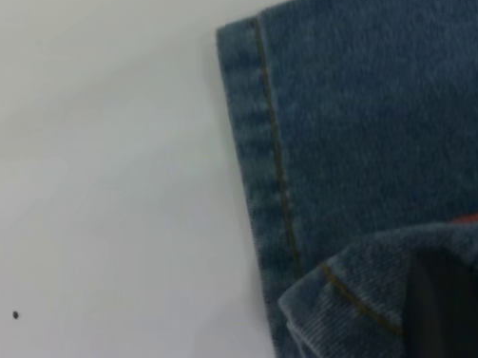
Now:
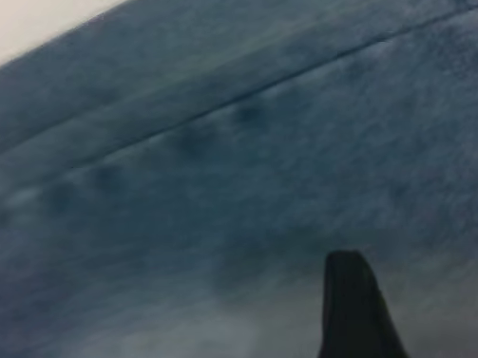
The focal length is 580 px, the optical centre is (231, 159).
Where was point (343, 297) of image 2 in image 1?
on the gripper
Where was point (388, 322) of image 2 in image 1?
on the gripper
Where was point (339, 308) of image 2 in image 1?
on the gripper
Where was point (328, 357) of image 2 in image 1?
on the gripper
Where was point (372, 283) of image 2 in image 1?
on the gripper
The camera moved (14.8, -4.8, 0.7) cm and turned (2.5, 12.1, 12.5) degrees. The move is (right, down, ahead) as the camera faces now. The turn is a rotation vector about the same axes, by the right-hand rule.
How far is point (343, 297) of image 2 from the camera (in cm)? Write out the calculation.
In image 1: it moves with the camera, so can't triangulate
Estimated depth ≈ 10.4 cm
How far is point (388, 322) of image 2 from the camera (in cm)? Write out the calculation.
In image 1: it moves with the camera, so can't triangulate
Estimated depth ≈ 9.7 cm
